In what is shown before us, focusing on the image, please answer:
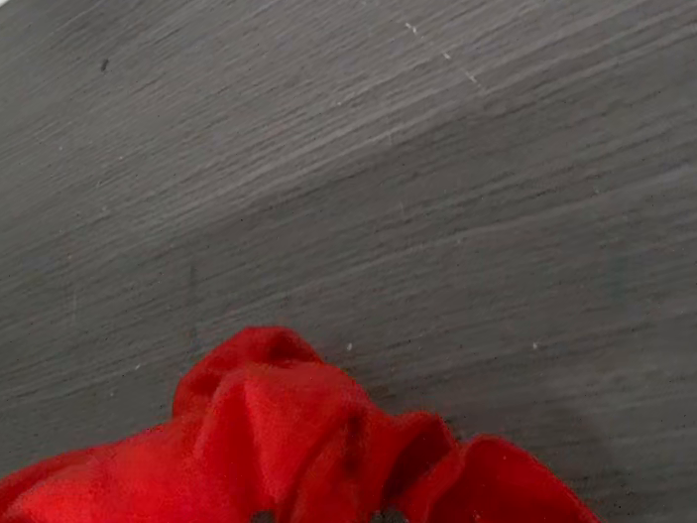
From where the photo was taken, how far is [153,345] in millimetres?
239

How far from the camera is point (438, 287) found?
188mm

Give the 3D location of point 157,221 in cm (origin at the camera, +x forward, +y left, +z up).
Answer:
(25.2, 7.4, 1.5)

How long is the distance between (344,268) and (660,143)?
9.3 centimetres

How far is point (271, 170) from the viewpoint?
229 mm

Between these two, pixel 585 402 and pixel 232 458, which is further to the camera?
pixel 585 402

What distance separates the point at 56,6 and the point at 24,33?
0.081 ft

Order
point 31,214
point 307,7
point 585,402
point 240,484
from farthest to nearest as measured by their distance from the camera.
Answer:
point 31,214 → point 307,7 → point 585,402 → point 240,484

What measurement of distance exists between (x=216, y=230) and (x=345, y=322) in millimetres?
63

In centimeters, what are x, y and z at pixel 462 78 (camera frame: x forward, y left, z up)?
(19.8, -3.4, 5.3)

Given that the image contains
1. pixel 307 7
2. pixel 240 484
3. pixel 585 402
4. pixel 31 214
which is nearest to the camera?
pixel 240 484

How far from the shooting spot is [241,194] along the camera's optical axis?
23.4cm

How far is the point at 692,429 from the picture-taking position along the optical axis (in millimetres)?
151

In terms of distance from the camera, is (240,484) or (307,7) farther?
(307,7)

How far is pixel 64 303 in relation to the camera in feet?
0.885

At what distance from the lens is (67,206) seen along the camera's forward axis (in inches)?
11.15

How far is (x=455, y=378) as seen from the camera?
181 millimetres

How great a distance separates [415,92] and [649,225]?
79 millimetres

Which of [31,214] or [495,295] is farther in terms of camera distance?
[31,214]

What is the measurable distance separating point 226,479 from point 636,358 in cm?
10.1

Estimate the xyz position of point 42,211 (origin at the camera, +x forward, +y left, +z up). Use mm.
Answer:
(292, 137, 22)

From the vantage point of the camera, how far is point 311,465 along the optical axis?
0.097 metres

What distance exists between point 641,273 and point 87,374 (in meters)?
0.194
